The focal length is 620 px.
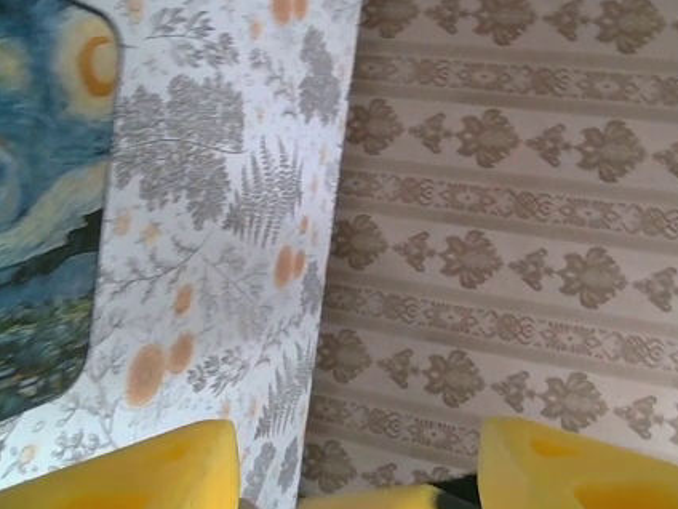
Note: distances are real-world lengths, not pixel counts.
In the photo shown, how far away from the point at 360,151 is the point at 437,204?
11.4cm

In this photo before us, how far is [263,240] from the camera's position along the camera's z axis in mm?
537

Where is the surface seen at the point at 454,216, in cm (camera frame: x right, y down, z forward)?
(13.6, -4.5, 72.7)

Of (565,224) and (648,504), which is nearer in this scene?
(648,504)

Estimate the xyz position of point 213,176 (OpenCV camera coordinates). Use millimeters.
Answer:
(-88, -55, 439)

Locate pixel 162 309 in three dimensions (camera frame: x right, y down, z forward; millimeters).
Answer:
(-113, 35, 404)

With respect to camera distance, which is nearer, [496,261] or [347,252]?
[496,261]

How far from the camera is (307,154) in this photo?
606mm

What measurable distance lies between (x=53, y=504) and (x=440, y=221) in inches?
26.88

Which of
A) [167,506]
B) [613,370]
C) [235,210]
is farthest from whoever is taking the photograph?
[613,370]

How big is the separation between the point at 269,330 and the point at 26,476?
29.2 centimetres

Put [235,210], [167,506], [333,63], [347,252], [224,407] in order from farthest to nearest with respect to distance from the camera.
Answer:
[347,252] → [333,63] → [224,407] → [235,210] → [167,506]

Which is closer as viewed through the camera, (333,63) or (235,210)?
(235,210)

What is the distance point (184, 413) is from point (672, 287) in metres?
0.52

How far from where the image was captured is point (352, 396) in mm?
773

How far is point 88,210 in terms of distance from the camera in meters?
0.21

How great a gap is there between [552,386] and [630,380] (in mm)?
83

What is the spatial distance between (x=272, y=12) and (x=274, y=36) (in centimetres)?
1.9

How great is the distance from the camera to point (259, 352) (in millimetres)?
574

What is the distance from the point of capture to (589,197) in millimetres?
683

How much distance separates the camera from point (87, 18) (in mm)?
191

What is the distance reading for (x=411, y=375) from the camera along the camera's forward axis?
75.2cm

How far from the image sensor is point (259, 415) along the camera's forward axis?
1.952ft
